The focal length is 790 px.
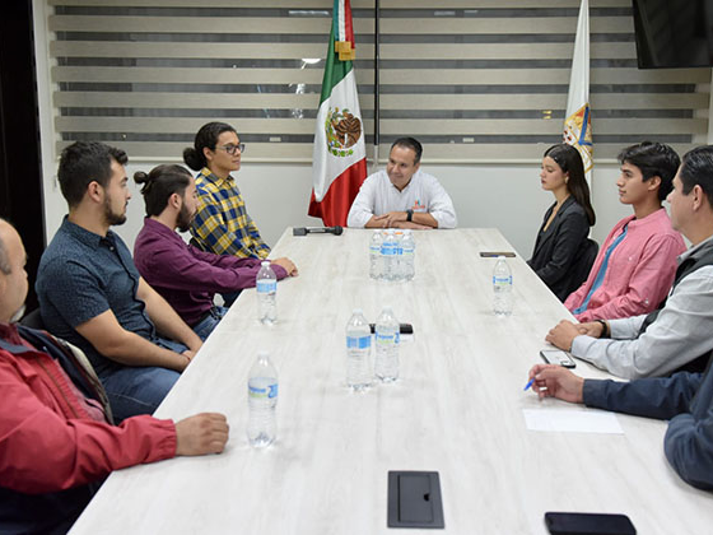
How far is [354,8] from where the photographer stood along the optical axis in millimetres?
5629

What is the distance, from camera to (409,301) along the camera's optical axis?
2.86m

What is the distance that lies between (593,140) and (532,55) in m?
0.77

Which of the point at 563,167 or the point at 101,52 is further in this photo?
the point at 101,52

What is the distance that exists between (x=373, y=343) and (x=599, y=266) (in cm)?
147

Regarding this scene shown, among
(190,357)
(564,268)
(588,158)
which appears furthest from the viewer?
(588,158)

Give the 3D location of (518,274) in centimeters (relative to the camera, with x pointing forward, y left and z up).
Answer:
(336, -69, -3)

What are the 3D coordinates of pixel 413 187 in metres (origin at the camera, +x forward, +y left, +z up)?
(4.92, -0.35, 0.50)

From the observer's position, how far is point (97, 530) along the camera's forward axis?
1280 mm

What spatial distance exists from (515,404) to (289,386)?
0.55m

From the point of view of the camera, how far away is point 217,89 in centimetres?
572

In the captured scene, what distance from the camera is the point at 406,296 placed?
294 centimetres

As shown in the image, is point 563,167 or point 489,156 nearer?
point 563,167

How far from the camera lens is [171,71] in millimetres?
5706

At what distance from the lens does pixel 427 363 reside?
2126 mm

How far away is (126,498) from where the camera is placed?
1386 mm

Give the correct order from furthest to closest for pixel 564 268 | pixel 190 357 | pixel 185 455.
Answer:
pixel 564 268 → pixel 190 357 → pixel 185 455

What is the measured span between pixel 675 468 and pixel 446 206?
3463 mm

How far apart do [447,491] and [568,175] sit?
286cm

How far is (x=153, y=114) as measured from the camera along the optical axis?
18.9 feet

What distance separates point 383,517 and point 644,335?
99cm

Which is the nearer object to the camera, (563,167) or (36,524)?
(36,524)

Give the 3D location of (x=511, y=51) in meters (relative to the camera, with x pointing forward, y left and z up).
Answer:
(5.62, -1.11, 1.54)
